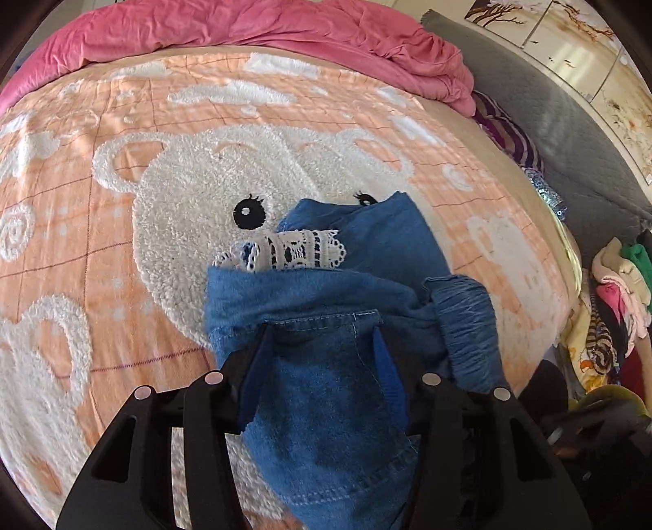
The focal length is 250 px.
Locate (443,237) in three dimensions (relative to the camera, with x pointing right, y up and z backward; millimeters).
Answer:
(131, 34, -249)

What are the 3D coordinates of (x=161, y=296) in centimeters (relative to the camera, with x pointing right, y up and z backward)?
(-9.5, -1.6, -12.3)

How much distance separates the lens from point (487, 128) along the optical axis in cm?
84.7

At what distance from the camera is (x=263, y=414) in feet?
0.304

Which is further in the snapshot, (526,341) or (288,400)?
(526,341)

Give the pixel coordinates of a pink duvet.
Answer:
(244, 29)

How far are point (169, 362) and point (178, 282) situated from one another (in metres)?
0.048

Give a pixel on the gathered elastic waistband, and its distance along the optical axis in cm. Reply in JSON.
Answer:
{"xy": [468, 321], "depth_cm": 12.4}

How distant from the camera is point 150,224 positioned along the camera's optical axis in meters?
0.142

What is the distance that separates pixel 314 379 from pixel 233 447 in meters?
0.061

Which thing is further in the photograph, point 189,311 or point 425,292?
point 425,292

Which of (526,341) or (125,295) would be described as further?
(526,341)

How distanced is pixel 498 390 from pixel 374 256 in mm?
119

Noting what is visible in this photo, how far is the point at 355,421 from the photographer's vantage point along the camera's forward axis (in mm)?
97

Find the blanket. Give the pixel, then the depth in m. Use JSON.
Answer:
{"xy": [122, 203], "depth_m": 0.140}

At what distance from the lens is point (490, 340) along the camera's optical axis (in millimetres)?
115

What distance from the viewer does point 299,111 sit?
283 millimetres

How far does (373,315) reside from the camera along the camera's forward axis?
0.124 m

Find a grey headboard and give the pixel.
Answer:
(571, 135)

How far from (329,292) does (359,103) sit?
393 mm

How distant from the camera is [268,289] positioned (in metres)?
0.114

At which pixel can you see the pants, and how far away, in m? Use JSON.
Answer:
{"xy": [342, 326], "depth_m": 0.117}
